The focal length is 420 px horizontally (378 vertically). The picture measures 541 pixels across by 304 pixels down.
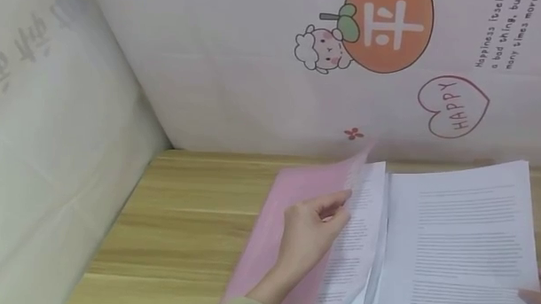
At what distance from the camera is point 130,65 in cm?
76.1

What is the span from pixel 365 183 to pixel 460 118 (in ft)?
0.654

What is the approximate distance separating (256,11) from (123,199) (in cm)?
43.1

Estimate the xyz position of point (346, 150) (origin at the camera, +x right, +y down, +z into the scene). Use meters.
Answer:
(0.141, -0.003, 0.771)

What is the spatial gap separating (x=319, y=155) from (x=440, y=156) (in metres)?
0.228

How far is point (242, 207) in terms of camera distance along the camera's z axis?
733 millimetres

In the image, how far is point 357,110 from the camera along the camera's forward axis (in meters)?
0.696

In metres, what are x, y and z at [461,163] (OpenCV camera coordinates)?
(0.359, 0.022, 0.752)

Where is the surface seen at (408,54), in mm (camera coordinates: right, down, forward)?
(199, -158, 599)

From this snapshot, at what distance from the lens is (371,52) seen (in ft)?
2.000

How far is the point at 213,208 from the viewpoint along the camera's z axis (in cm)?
73.7

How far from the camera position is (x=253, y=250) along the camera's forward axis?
0.659 meters

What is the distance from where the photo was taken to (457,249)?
0.560 m

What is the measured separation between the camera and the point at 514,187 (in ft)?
1.806

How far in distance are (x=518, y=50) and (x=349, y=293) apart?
43.4cm

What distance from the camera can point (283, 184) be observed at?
727mm
